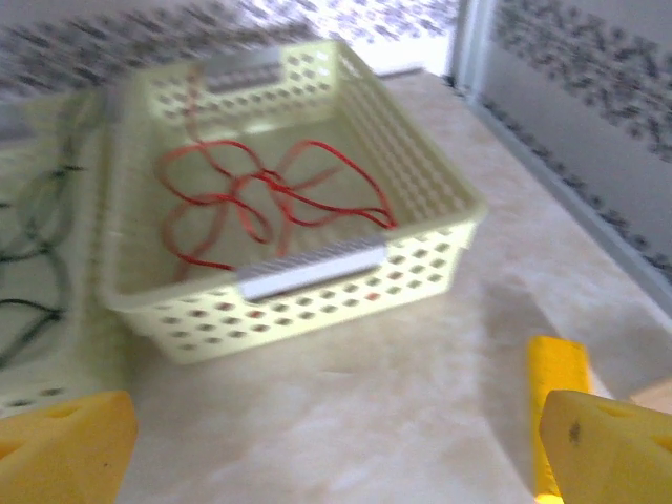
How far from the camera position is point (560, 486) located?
0.291 feet

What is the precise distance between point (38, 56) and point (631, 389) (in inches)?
24.38

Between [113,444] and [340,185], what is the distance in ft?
1.035

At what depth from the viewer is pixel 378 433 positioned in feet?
0.755

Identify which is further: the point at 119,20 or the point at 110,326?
the point at 119,20

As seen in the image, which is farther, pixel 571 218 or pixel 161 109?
pixel 161 109

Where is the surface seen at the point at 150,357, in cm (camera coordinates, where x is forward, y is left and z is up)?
(27.0, 12.2, -6.6)

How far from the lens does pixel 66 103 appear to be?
35.7 cm

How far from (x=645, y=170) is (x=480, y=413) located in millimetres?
268

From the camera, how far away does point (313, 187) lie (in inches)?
14.91

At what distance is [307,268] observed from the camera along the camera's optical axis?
0.208m

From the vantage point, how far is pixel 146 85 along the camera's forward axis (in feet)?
1.273

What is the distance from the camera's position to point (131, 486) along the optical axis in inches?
8.55

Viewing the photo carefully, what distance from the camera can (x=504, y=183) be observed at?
37.6 centimetres

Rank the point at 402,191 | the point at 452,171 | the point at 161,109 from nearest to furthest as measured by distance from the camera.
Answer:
the point at 452,171 < the point at 402,191 < the point at 161,109

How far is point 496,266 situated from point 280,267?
0.590 feet

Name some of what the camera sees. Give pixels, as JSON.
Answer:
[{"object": "red cable", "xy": [272, 185]}]

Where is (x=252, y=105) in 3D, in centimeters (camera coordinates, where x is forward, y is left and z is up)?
(43.2, 8.8, 15.8)
